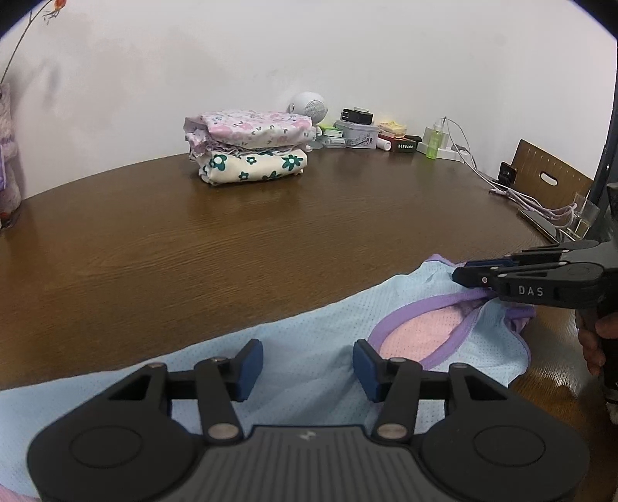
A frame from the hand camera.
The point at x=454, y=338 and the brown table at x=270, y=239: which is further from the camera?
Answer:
brown table at x=270, y=239
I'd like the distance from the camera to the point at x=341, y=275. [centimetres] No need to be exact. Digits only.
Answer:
25
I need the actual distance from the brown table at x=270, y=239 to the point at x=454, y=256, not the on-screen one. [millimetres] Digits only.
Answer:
205
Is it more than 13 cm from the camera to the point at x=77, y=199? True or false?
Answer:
true
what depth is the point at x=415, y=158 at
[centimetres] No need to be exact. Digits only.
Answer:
69
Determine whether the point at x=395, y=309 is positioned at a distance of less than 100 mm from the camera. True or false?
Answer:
false
